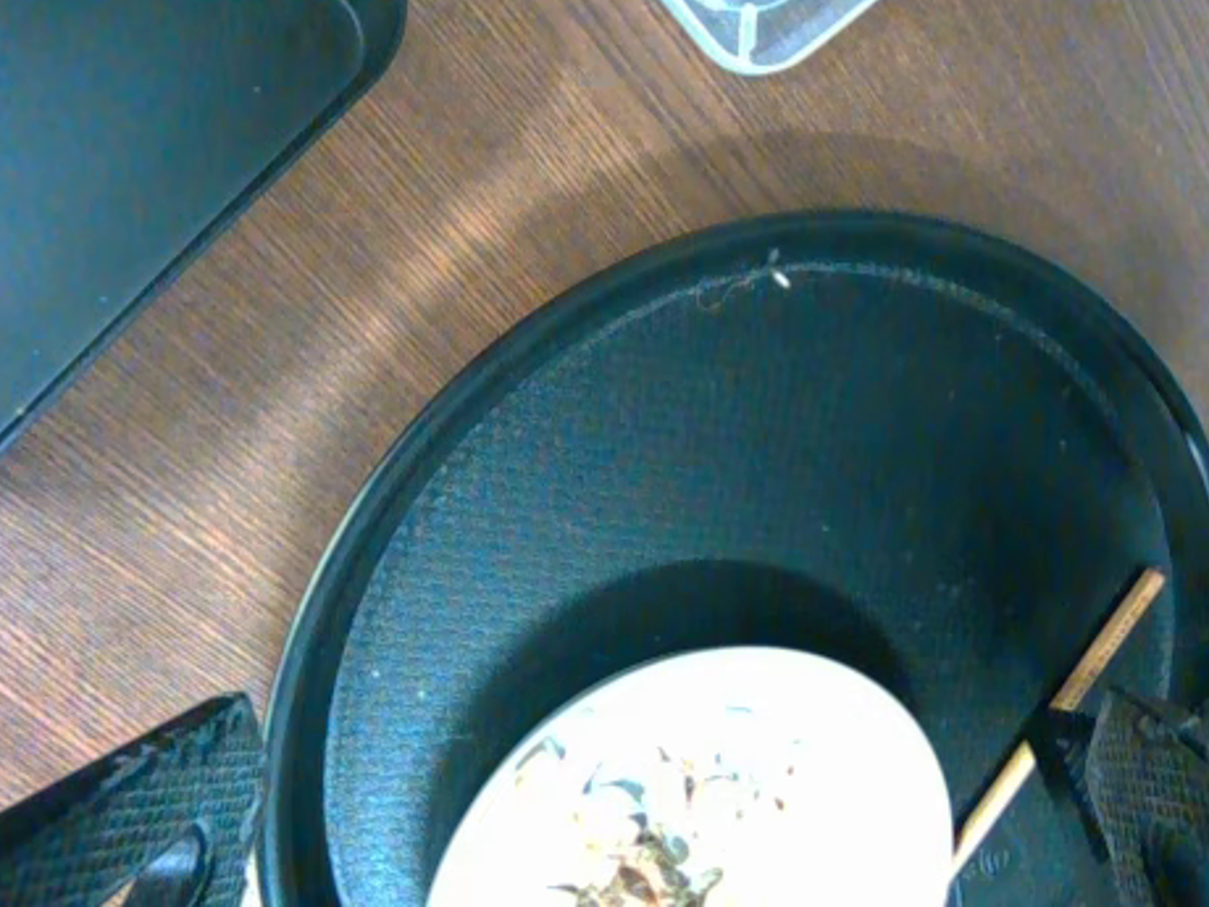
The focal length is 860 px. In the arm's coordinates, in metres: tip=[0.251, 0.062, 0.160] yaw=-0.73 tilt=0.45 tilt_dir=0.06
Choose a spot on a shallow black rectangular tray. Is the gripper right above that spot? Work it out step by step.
Shallow black rectangular tray: at (90, 101)
Spot straight below the gripper: (498, 467)
Error right in the image ≈ -0.098 m
Error up in the image ≈ 0.097 m
Image right, in the arm's axes = (cos(yaw), sin(yaw)) = (cos(-0.73), sin(-0.73)) = (0.745, -0.667)
Image up, in the arm's axes = (-sin(yaw), cos(yaw)) = (0.667, 0.745)
Move = error right × image right + error up × image up = -0.098 × (0.745, -0.667) + 0.097 × (0.667, 0.745) = (-0.008, 0.138) m
New position = tip + move = (0.251, 0.062) + (-0.008, 0.138) = (0.243, 0.200) m
Distance to move = √((-0.008)² + 0.138²) = 0.138 m
Lined up (within 0.02 m)? 0.138 ≥ 0.02, so no
